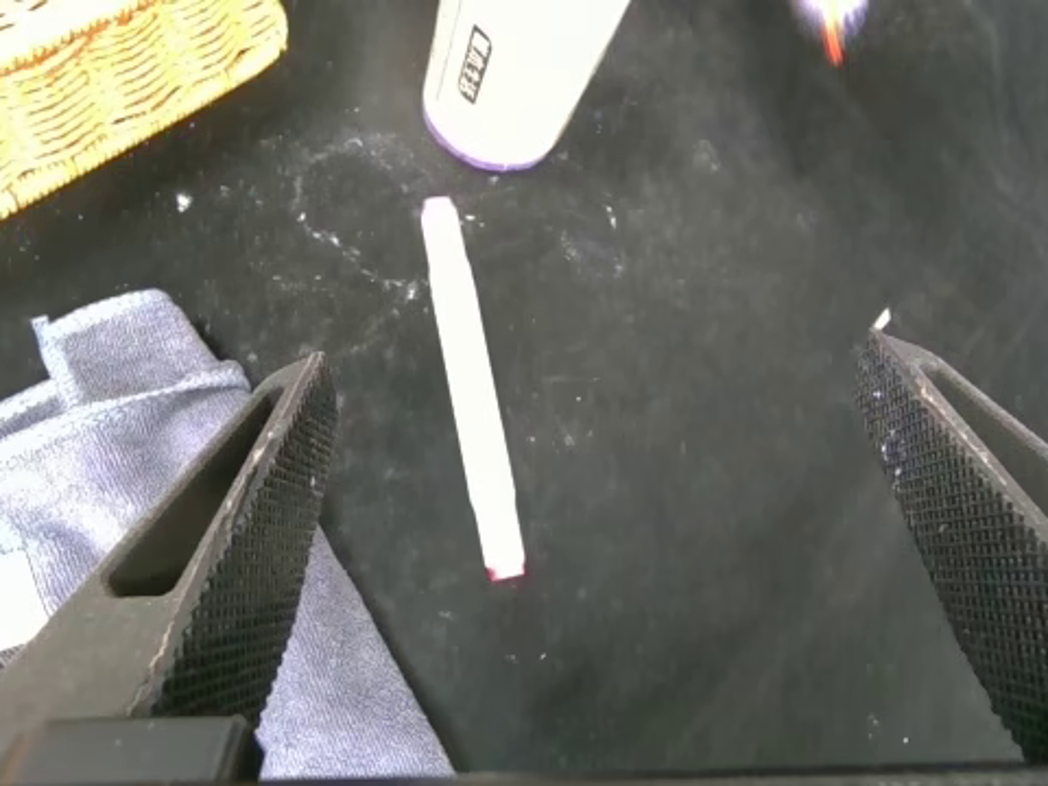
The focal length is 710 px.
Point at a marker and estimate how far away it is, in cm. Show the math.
Position in the image: (470, 391)
Endpoints: (436, 196), (507, 576)
Span in pixels = sqrt((507 - 436)^2 + (576 - 196)^2) = 387 px
True span: about 15.7 cm
Distance from the camera = focal length * true span / span in pixels = 710 * 15.7 / 387 = 28.8 cm
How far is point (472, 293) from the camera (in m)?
0.285
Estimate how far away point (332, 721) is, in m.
0.207
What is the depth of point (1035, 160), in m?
0.425
